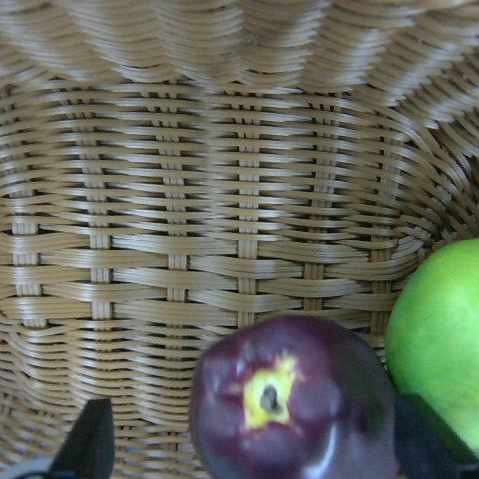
[request] Reading the objects left to right like words in a sentence, does the green apple at [459, 339] come after or before the maroon apple at [292, 394]?
[reply] After
[request] To close the gap between the green apple at [459, 339] and the maroon apple at [292, 394] by moving only the maroon apple at [292, 394], which way should the arm slide it in the image, right or left?
[reply] Right
